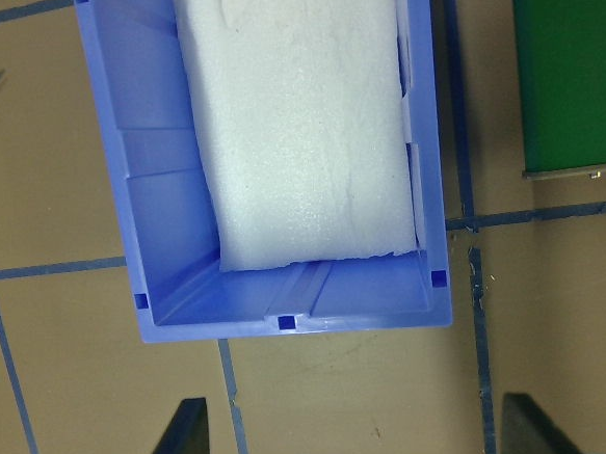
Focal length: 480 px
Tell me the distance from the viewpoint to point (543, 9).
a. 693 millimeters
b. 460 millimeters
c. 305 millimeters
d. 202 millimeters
c
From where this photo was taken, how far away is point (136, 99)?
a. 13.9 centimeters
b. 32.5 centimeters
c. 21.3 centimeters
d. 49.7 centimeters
b
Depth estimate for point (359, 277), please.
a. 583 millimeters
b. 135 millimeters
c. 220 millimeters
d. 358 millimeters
d
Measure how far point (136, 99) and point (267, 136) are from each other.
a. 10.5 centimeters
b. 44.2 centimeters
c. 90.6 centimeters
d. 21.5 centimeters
a
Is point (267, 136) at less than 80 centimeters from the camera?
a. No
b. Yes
b
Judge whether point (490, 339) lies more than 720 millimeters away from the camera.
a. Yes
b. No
b
